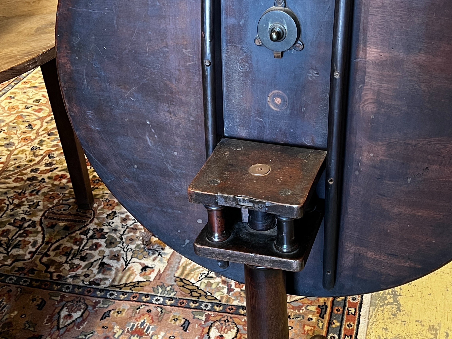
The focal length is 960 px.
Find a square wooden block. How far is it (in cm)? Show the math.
Pixel: (259, 177)
Endpoints: (190, 183), (321, 172)
Span in the image = sqrt((321 - 190)^2 + (183 - 172)^2) = 131 px
Physical span ≈ 22.4 cm
Depth = focal length * physical span / span in the image = 960 * 22.4 / 131 = 164.2 cm
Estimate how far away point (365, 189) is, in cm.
170.8
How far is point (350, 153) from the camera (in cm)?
168.1
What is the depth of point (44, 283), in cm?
249.9
